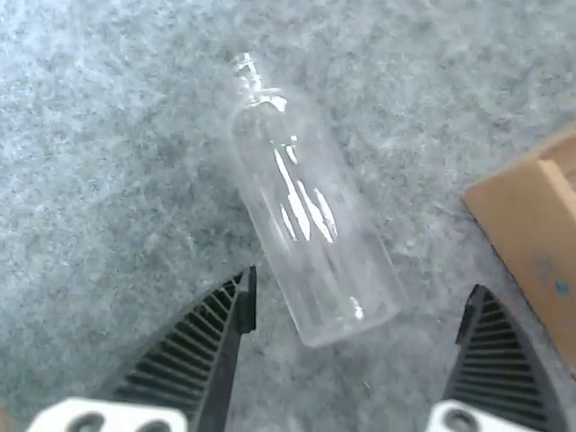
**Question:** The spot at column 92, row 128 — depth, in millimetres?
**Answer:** Maybe 180 millimetres.

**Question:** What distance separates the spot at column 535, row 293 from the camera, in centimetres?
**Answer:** Roughly 16.8 centimetres from the viewpoint.

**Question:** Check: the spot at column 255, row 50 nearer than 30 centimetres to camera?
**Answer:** Yes.

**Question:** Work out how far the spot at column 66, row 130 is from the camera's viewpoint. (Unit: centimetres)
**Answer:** Estimated at 17.9 centimetres.

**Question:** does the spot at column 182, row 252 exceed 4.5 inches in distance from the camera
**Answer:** Yes.

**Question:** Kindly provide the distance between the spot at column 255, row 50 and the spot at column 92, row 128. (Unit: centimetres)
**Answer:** My estimate is 8.2 centimetres.

